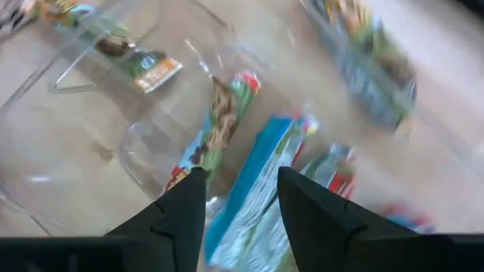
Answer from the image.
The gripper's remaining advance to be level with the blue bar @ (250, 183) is 7.0 centimetres.
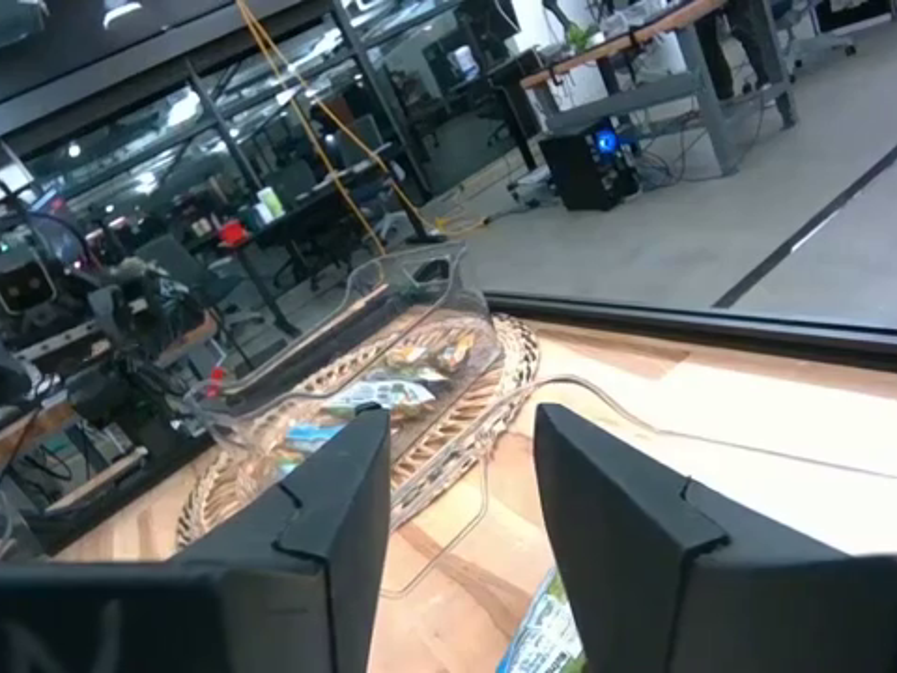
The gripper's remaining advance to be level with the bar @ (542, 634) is 9.5 centimetres.
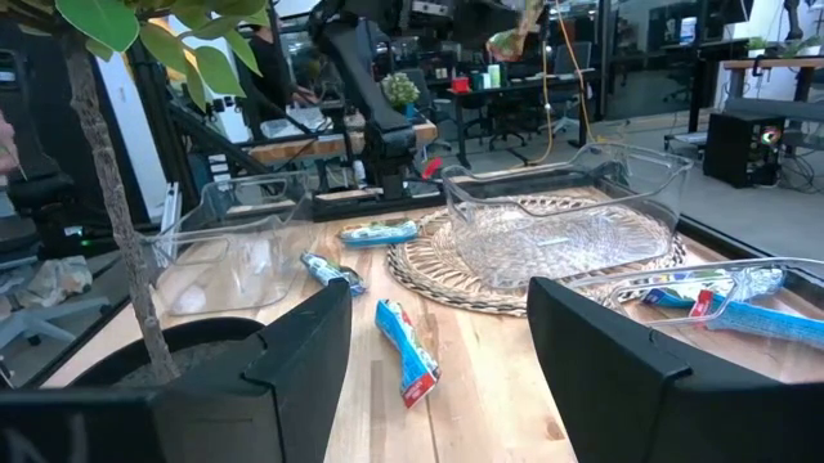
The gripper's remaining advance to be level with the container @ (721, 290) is 24.5 centimetres.
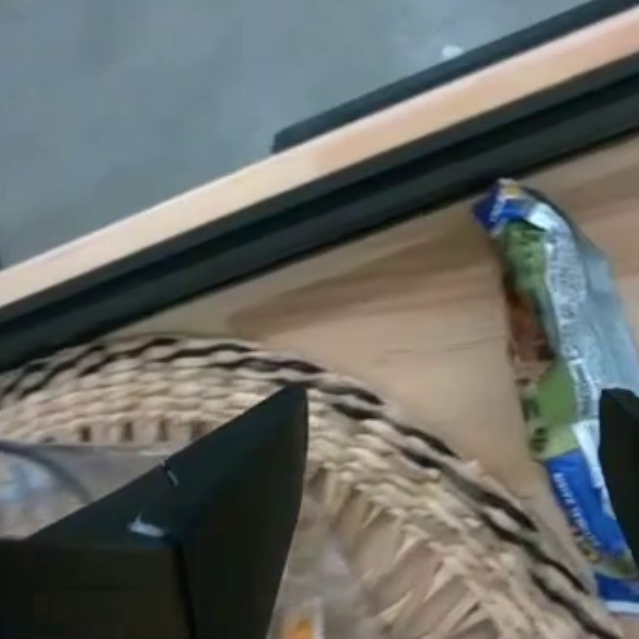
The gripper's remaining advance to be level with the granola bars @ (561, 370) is 6.1 centimetres.
